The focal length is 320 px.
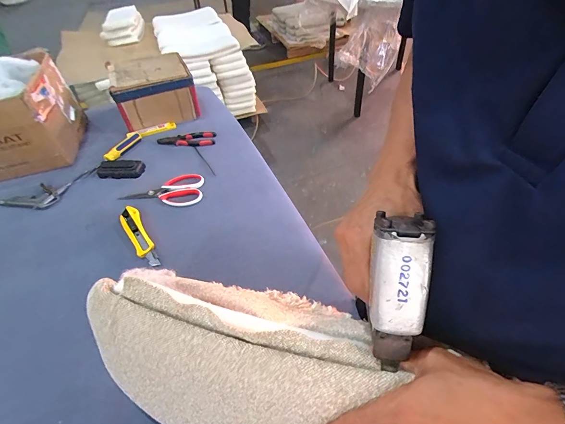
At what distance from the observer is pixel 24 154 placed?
783 mm

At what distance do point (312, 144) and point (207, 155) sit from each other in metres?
1.384

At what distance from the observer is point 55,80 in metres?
0.809

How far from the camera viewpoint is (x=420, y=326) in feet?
0.803

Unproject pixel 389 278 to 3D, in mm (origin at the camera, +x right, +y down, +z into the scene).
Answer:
(82, 51, 241)

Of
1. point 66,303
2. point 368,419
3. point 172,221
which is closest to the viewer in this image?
point 368,419

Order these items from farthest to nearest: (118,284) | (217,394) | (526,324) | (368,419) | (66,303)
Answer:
(66,303), (118,284), (217,394), (368,419), (526,324)

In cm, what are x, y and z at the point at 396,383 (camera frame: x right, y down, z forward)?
(9.6, 14.5, 26.8)

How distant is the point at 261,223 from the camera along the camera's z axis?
0.676 metres

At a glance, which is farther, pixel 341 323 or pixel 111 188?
pixel 111 188

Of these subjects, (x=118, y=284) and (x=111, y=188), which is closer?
(x=118, y=284)

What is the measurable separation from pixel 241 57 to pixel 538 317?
200.0 centimetres

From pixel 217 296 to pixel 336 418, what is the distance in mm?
164

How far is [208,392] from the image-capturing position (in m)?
0.314

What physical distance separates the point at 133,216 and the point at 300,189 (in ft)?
4.032

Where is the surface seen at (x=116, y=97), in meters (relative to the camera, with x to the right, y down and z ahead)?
(-0.428, -0.294, 0.814)

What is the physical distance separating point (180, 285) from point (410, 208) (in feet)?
0.833

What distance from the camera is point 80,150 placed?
2.826ft

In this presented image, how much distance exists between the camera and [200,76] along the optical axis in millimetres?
1908

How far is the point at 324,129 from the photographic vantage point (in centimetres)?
224.9

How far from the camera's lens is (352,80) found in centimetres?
247.9

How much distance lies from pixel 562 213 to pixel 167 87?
894mm

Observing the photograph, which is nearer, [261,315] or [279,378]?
[279,378]
